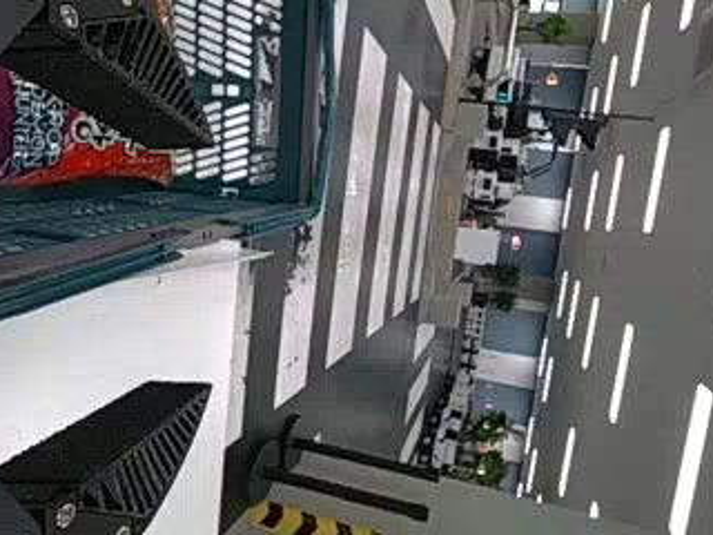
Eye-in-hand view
**At what distance from the camera does the spot at pixel (x=252, y=217) appear (meters)? Number only.**
0.34

**Which one is closer to the lens, the spot at pixel (x=330, y=366) or the spot at pixel (x=500, y=186), in this image?**
spot at pixel (x=330, y=366)

**Does the spot at pixel (x=228, y=478) appear deeper in the image than the spot at pixel (x=705, y=473)?**
No.

**What's the depth of the spot at pixel (x=542, y=41) in this frame (meters)? Number only.**
12.96

**In this picture, how far from the camera is the spot at pixel (x=92, y=150) (meters)? Number only.**
0.35

